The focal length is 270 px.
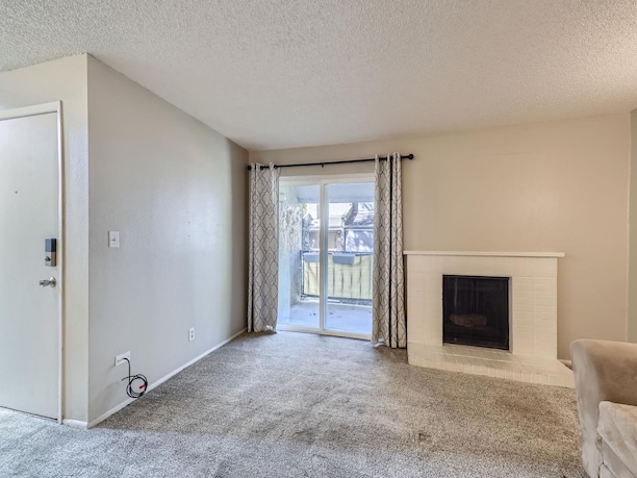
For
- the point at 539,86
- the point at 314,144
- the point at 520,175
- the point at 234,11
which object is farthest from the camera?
the point at 314,144

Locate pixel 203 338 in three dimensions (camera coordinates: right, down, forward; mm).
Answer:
(-1196, 1046, 2882)

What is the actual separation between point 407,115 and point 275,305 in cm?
264

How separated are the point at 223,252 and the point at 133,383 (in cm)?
150

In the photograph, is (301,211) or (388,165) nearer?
(388,165)

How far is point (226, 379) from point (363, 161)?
2683 mm

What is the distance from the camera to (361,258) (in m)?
3.48

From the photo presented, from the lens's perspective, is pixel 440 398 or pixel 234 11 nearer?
pixel 234 11

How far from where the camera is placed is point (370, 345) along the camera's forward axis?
3169 mm

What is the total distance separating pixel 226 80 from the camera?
6.76ft

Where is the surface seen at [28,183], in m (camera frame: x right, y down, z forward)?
(-1.98, -0.38, 1.93)

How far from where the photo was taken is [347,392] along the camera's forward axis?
2.20 metres

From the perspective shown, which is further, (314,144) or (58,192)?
(314,144)

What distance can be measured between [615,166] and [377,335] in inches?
113

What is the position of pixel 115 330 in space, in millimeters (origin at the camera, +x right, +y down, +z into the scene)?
(-1426, 645, 1953)

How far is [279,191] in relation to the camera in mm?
3659

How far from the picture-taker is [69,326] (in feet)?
5.98

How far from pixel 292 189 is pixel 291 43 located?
214 centimetres

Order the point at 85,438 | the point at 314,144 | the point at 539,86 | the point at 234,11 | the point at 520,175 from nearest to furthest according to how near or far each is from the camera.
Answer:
the point at 234,11, the point at 85,438, the point at 539,86, the point at 520,175, the point at 314,144

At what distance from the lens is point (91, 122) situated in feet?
5.92

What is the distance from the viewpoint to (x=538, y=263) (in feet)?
8.70

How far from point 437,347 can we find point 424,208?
4.97 feet

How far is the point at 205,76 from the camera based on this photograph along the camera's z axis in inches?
79.2
